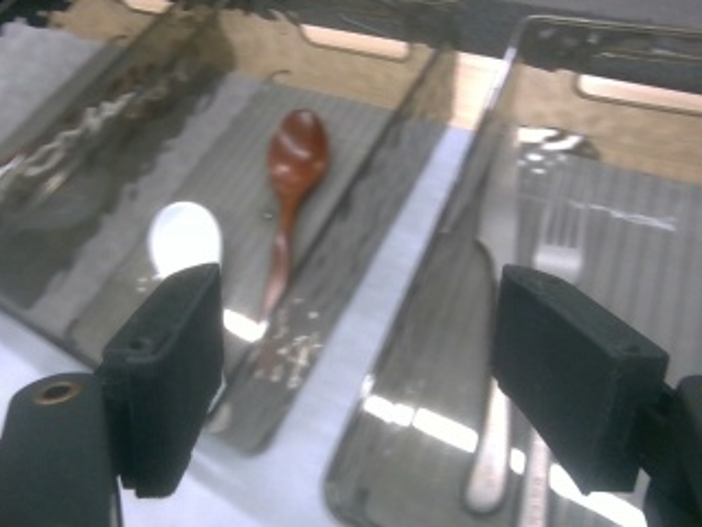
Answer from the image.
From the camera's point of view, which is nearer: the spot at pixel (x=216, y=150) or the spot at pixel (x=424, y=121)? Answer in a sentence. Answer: Of the spot at pixel (x=424, y=121) and the spot at pixel (x=216, y=150), the one nearer the lens is the spot at pixel (x=424, y=121).
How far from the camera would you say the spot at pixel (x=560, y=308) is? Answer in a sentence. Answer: The range from the camera to the spot at pixel (x=560, y=308) is 8.2 cm.
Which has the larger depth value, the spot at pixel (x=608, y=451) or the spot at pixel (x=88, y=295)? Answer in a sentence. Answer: Between the spot at pixel (x=608, y=451) and the spot at pixel (x=88, y=295), the object deeper in the scene is the spot at pixel (x=88, y=295).
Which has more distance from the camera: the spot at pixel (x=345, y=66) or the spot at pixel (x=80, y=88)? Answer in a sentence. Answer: Comparing how far the spot at pixel (x=80, y=88) and the spot at pixel (x=345, y=66) are from the camera, the farther is the spot at pixel (x=80, y=88).
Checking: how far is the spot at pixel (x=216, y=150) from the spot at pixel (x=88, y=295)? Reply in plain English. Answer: Straight-line distance, the spot at pixel (x=216, y=150) to the spot at pixel (x=88, y=295): 13.2 cm.
